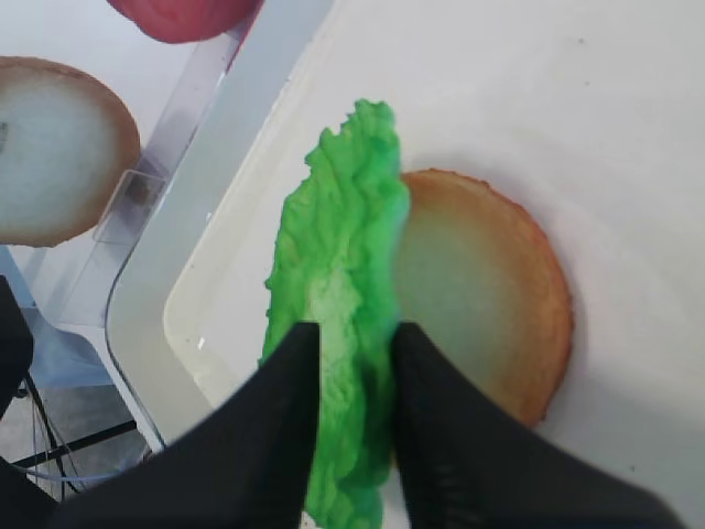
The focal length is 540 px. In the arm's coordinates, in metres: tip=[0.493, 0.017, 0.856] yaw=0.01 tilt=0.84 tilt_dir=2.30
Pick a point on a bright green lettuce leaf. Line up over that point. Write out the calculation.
Bright green lettuce leaf: pixel (344, 219)
Going straight down, the gripper lands at: (353, 358)
Error right in the picture ~ 0.001 m
Error up in the picture ~ 0.031 m
Picture right, in the arm's axes = (cos(yaw), sin(yaw)) = (cos(0.01), sin(0.01)) = (1.000, 0.010)
Picture up, in the arm's axes = (-sin(yaw), cos(yaw)) = (-0.010, 1.000)
Move = error right * picture right + error up * picture up = 0.001 * (1.000, 0.010) + 0.031 * (-0.010, 1.000) = (0.001, 0.031) m
Goal = tip + move = (0.493, 0.017) + (0.001, 0.031) = (0.494, 0.048) m
Distance to move = sqrt(0.001**2 + 0.031**2) = 0.031 m
Lined up already (within 0.02 m)? 0.031 >= 0.02, so no
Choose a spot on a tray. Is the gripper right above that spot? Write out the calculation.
Tray: pixel (568, 104)
Going straight down, the gripper lands at: (353, 358)
Error right in the picture ~ 0.037 m
Error up in the picture ~ 0.079 m
Picture right, in the arm's axes = (cos(yaw), sin(yaw)) = (cos(0.01), sin(0.01)) = (1.000, 0.010)
Picture up, in the arm's axes = (-sin(yaw), cos(yaw)) = (-0.010, 1.000)
Move = error right * picture right + error up * picture up = 0.037 * (1.000, 0.010) + 0.079 * (-0.010, 1.000) = (0.036, 0.079) m
Goal = tip + move = (0.493, 0.017) + (0.036, 0.079) = (0.529, 0.096) m
Distance to move = sqrt(0.036**2 + 0.079**2) = 0.087 m
Lined up (within 0.02 m)? 0.087 >= 0.02, so no
